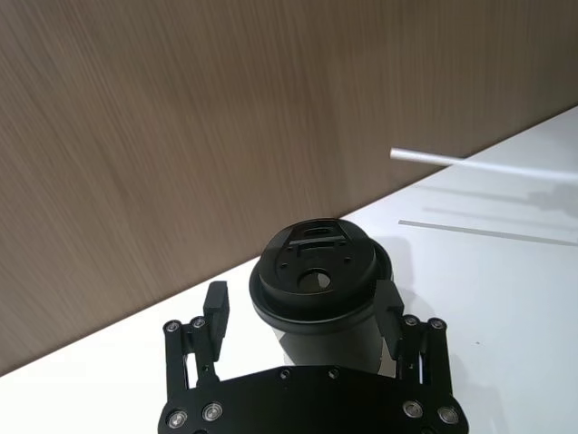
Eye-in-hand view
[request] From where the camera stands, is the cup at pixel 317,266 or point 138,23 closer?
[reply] The cup at pixel 317,266, by the look of it.
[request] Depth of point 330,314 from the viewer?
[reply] Its depth is about 18.7 cm.
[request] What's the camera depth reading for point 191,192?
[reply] That's 35.9 cm.
